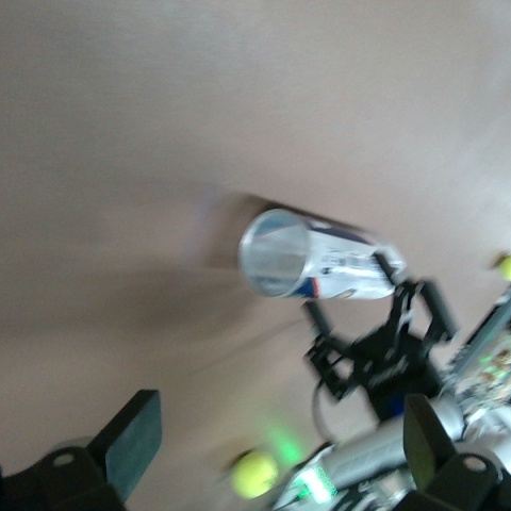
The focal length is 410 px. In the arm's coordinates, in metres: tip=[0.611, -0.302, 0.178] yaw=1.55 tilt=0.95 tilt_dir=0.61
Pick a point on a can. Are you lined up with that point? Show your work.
Can: at (295, 254)
Where the gripper would land if lowered straight down: (105, 199)
Error right in the image ≈ 0.115 m
Error up in the image ≈ -0.091 m
Image right, in the arm's axes = (cos(yaw), sin(yaw)) = (cos(1.55), sin(1.55)) = (0.021, 1.000)
Image up, in the arm's axes = (-sin(yaw), cos(yaw)) = (-1.000, 0.021)
Move = error right × image right + error up × image up = 0.115 × (0.021, 1.000) + (-0.091) × (-1.000, 0.021) = (0.093, 0.113) m
New position = tip + move = (0.611, -0.302) + (0.093, 0.113) = (0.704, -0.189) m
Length of the move = √(0.093² + 0.113²) = 0.146 m
Lined up (within 0.02 m)? 0.146 ≥ 0.02, so no
